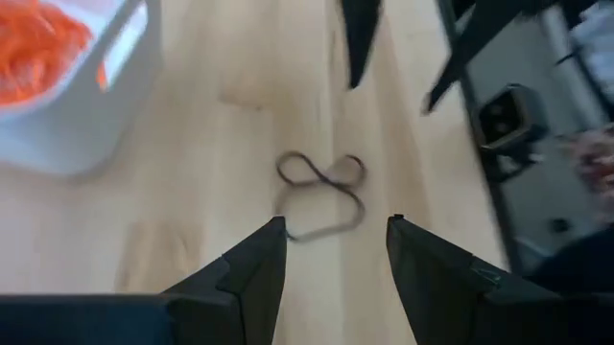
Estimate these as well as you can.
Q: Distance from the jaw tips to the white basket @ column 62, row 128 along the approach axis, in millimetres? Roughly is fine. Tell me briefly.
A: 41 mm from the fingertips.
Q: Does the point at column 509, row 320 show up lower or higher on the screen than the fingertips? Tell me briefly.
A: The point at column 509, row 320 is lower in the photo.
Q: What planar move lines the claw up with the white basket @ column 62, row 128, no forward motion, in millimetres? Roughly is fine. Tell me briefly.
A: 122 mm to the left and 28 mm up should do it.
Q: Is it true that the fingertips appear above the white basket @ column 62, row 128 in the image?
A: No.
